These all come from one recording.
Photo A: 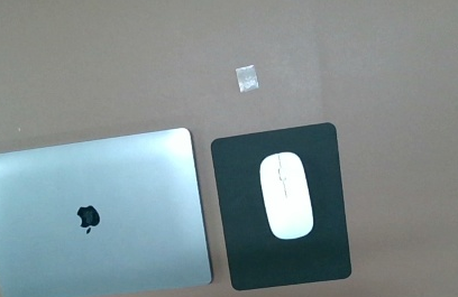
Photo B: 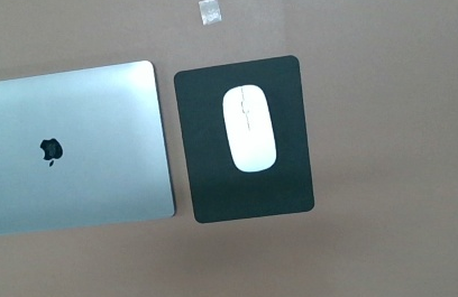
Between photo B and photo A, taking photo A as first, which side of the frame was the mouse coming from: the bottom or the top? The bottom.
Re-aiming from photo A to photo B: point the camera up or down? Down.
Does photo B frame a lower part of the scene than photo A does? Yes.
